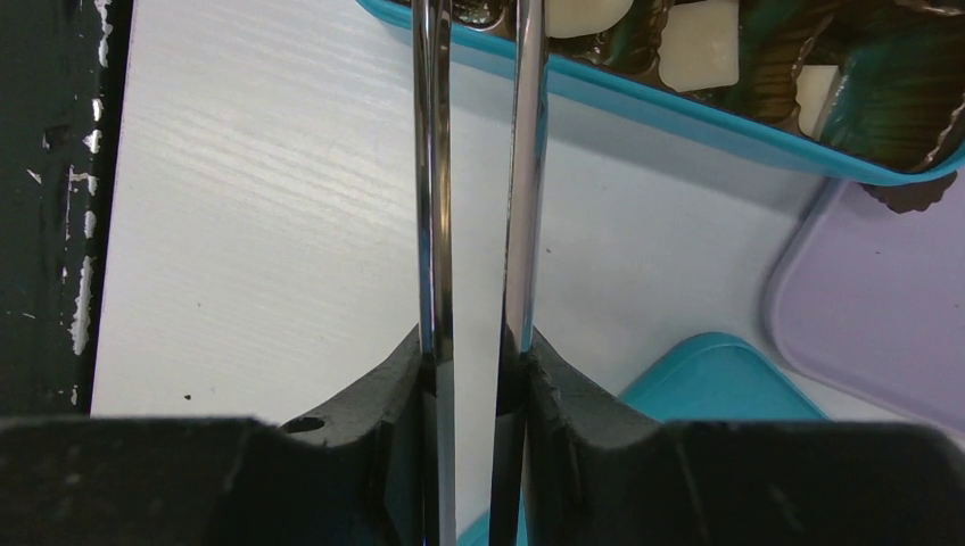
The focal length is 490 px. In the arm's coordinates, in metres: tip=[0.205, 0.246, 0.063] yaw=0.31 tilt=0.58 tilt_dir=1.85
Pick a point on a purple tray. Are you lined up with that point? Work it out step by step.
Purple tray: at (866, 290)
Spot straight below the gripper: (473, 274)
Error right in the picture ≈ 0.162 m
Error up in the picture ≈ -0.006 m
Picture right, in the arm's axes = (cos(yaw), sin(yaw)) = (cos(0.31), sin(0.31)) = (0.952, 0.305)
Picture up, in the arm's axes = (-sin(yaw), cos(yaw)) = (-0.305, 0.952)
Move = error right * picture right + error up * picture up = 0.162 * (0.952, 0.305) + (-0.006) * (-0.305, 0.952) = (0.156, 0.044) m
Goal = tip + move = (0.205, 0.246) + (0.156, 0.044) = (0.361, 0.290) m
Distance to move = sqrt(0.156^2 + 0.044^2) = 0.162 m
Lined up (within 0.02 m)? 0.162 >= 0.02, so no
